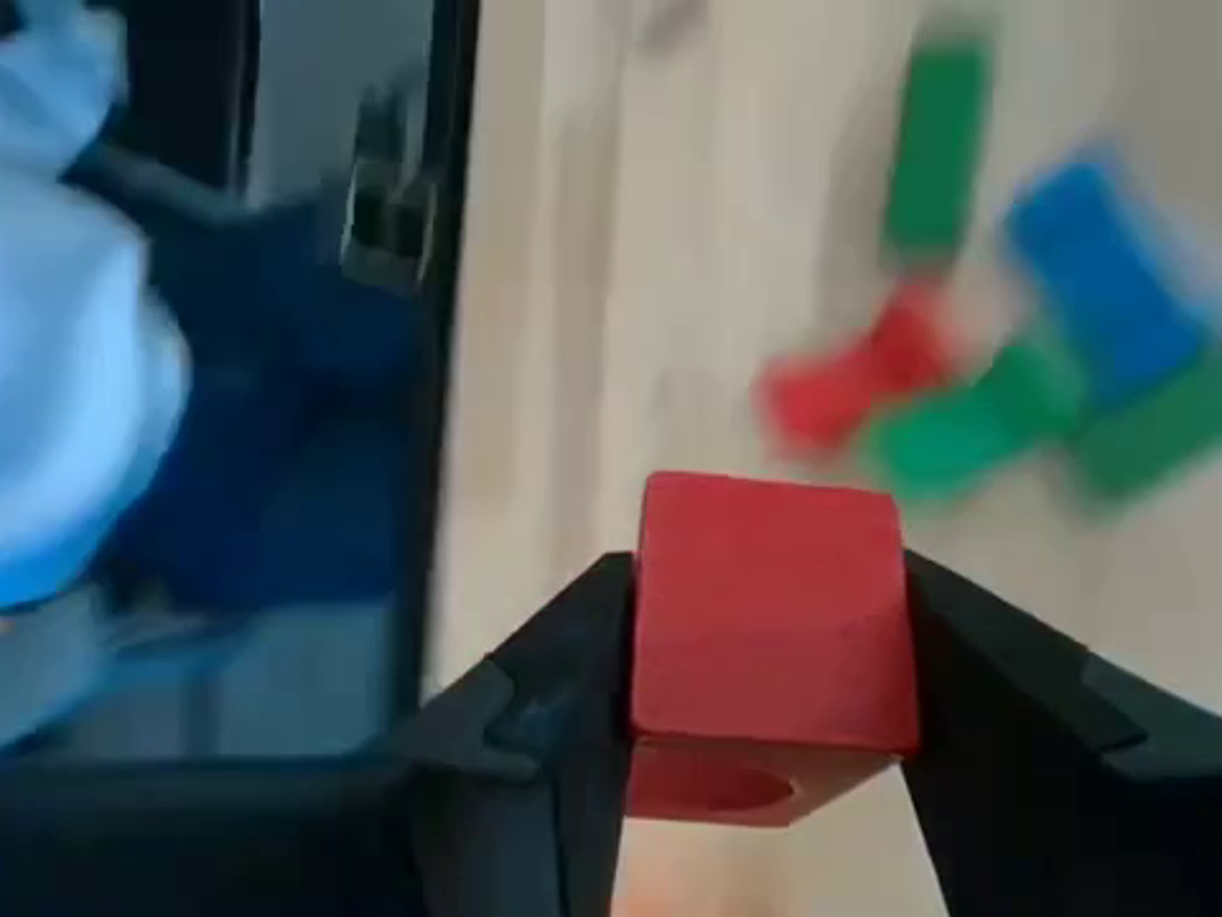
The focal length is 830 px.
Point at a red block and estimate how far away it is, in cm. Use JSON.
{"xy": [772, 615], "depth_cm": 8.8}
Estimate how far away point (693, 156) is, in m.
0.333
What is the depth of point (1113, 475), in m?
0.229
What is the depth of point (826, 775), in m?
0.095
